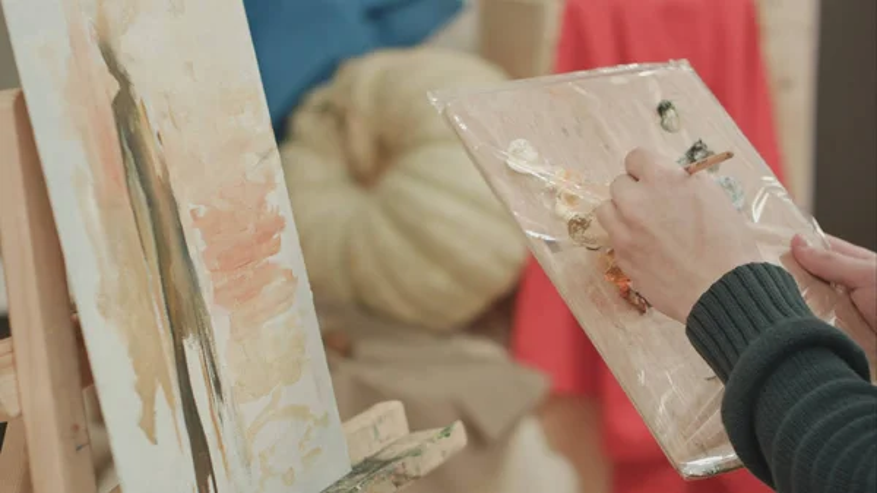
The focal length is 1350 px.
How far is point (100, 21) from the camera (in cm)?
81.1
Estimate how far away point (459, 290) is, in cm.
146.1
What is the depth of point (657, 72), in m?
1.003
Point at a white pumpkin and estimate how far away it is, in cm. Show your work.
Position in the image: (398, 192)
Edges: (354, 60), (445, 329)
Span in pixels = sqrt((445 - 354)^2 + (329 - 60)^2) = 284 px
True span: about 31.0 cm
Depth = focal length * true span / span in pixels = 1350 * 31.0 / 284 = 147.4 cm
